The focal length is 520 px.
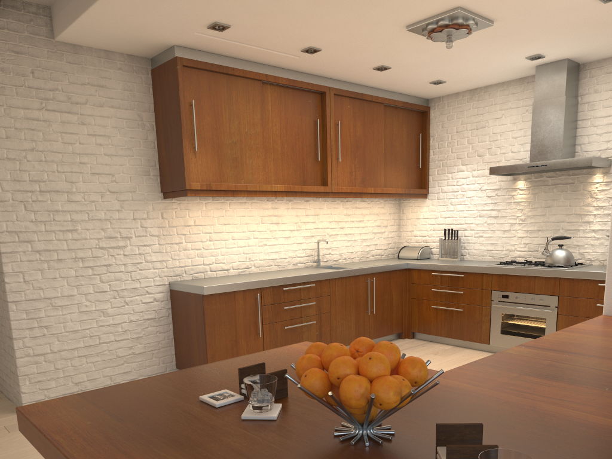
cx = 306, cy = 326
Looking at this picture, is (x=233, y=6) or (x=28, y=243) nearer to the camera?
(x=233, y=6)

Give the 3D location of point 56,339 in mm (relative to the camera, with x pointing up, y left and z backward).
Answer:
(-106, 2014, -4205)

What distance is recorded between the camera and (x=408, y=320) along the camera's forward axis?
622cm

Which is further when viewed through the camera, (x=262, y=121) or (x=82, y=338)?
(x=262, y=121)

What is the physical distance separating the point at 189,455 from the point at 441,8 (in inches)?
142

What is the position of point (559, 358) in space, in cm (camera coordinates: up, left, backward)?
(-11, -90, -185)

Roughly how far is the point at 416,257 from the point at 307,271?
1.74m

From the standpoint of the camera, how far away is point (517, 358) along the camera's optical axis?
186cm

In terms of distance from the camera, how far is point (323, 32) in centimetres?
393

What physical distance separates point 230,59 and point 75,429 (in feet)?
13.2

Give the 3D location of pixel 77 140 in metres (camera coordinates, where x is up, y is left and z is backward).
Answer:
(1.47, 1.81, -4.11)

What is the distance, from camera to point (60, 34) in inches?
150

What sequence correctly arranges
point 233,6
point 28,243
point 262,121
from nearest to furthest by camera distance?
1. point 233,6
2. point 28,243
3. point 262,121

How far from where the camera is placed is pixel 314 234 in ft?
19.3

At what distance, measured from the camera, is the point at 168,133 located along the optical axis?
437cm

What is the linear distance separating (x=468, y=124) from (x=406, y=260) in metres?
1.68

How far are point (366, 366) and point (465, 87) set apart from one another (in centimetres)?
561

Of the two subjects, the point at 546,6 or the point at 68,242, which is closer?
the point at 546,6

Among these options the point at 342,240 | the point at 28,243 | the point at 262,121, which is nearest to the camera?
the point at 28,243

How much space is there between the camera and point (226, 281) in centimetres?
468

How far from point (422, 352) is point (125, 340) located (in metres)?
3.04

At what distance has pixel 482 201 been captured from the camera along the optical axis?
593 cm

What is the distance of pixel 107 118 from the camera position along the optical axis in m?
4.24
